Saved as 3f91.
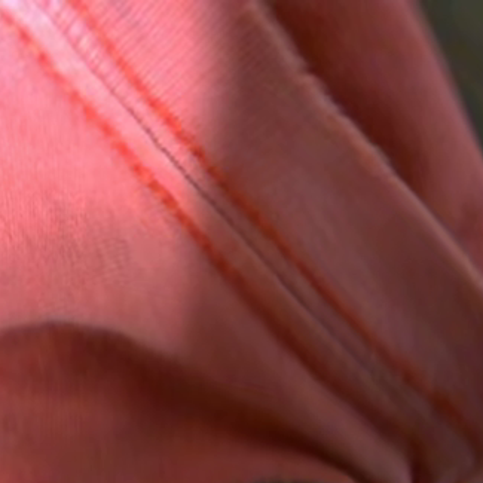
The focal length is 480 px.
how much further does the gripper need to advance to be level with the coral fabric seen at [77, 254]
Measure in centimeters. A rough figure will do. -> I'd say 2 centimeters.
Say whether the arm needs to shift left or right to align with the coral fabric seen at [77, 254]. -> I'm going with left.
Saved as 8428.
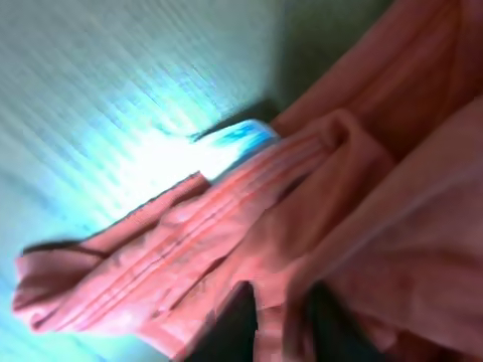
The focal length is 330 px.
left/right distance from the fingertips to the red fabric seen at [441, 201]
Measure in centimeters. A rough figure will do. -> 5 centimeters right or so.
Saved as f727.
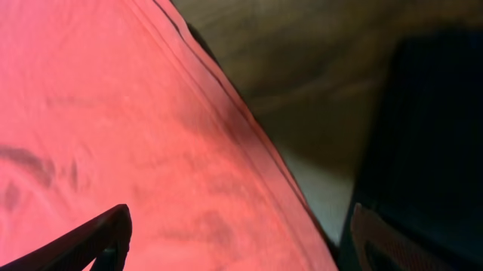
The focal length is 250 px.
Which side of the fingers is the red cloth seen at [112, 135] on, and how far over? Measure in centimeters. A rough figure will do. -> Around 10 centimeters left.
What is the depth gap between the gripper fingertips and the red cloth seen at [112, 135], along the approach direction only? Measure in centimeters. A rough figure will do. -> 11 centimeters along the approach axis.
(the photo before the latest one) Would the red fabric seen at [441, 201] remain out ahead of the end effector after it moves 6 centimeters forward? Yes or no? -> no
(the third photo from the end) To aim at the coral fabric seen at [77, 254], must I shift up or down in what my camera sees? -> Move the hand up.
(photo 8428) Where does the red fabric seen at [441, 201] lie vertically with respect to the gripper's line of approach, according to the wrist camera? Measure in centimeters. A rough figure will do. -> Target offset 2 centimeters up.
